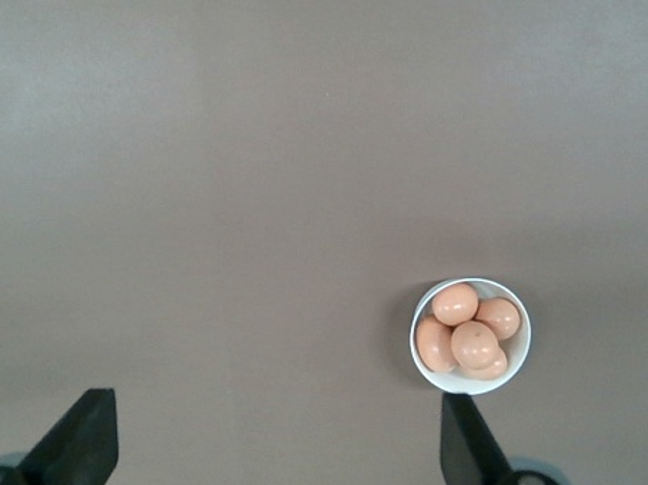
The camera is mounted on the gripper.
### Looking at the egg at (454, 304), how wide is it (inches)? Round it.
About 2 in.

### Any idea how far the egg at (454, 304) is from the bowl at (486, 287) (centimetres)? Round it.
They're about 5 cm apart.

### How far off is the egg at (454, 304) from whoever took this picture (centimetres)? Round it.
53 cm or so.

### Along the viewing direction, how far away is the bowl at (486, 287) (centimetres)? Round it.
Close to 55 cm.

